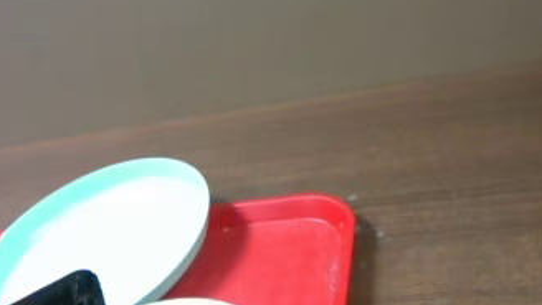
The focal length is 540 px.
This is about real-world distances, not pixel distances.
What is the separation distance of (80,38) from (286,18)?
25.1 centimetres

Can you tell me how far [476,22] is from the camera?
539 mm

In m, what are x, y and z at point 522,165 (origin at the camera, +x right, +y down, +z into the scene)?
(0.202, 0.012, 0.407)

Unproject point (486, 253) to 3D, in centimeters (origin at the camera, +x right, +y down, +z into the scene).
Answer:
(14.2, 6.7, 34.2)

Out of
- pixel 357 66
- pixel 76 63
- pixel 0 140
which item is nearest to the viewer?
pixel 357 66

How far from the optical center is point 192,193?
468 mm

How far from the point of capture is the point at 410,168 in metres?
0.451

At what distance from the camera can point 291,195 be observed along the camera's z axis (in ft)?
1.558

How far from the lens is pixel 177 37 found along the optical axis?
0.635 meters

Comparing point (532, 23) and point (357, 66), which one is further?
point (357, 66)

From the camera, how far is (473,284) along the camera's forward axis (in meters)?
0.326

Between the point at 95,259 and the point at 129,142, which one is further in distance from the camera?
the point at 129,142

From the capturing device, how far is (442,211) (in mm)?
392

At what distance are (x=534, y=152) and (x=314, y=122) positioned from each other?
23.9 centimetres

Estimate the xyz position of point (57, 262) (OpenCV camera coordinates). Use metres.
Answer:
(-0.167, 0.086, 0.470)

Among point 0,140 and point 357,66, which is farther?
point 0,140

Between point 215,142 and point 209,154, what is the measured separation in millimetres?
24

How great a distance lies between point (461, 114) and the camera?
504mm

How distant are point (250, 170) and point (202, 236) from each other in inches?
5.44

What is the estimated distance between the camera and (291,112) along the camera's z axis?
2.032 ft

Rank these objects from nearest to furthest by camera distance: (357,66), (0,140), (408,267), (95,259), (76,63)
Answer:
(408,267), (95,259), (357,66), (76,63), (0,140)

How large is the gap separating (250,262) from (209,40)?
0.307m

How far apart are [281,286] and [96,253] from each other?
0.171 meters
